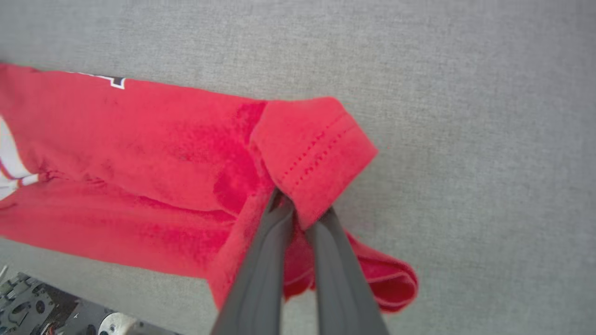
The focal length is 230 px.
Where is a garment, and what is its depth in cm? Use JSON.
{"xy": [140, 140], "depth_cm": 16.9}
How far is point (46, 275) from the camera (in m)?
0.203
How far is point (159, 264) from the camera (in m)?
0.167
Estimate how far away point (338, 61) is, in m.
0.157
